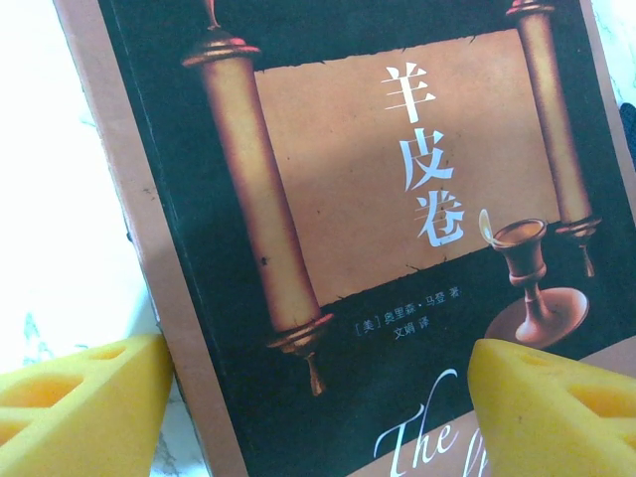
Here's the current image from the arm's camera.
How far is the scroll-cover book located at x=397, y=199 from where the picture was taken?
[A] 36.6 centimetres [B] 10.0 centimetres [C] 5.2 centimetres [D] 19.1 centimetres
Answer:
[B]
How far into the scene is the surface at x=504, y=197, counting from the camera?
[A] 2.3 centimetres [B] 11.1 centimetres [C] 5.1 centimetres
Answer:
[B]
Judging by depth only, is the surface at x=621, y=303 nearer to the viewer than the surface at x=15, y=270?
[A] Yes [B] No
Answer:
[B]
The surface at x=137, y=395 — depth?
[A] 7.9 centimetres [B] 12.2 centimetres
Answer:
[A]
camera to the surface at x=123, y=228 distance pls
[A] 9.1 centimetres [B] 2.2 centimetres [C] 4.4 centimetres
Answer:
[A]
